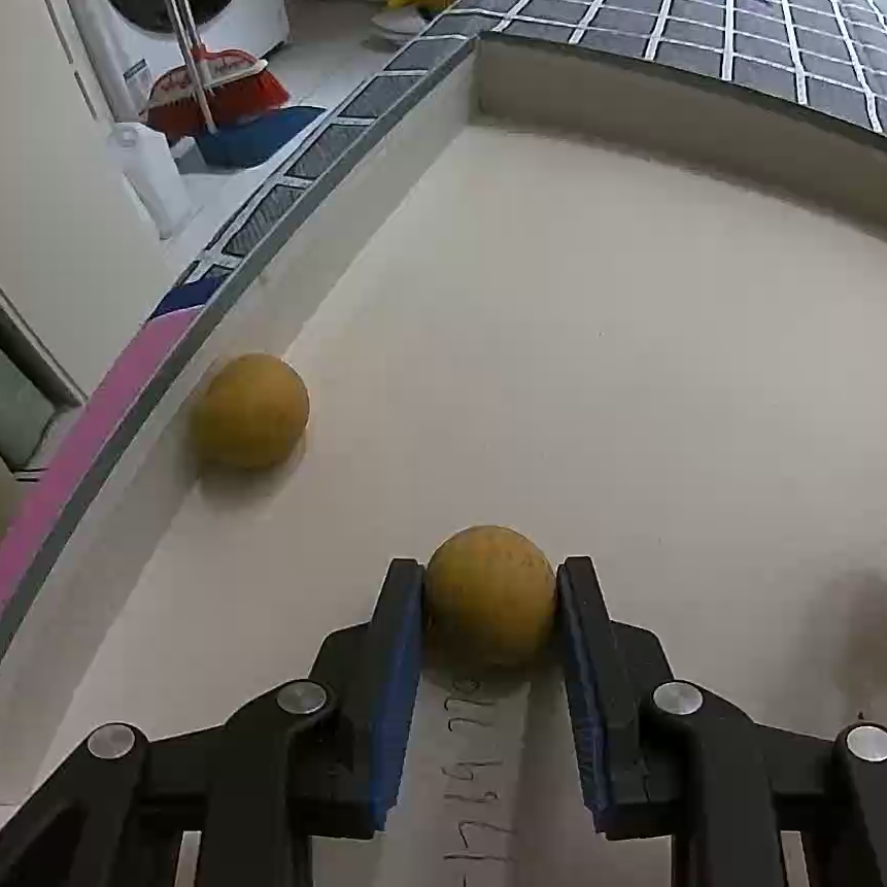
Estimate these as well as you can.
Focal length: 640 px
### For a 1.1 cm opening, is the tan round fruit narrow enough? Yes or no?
no

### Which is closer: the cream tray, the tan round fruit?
the tan round fruit

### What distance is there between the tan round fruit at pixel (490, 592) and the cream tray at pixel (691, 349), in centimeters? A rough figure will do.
about 10 cm

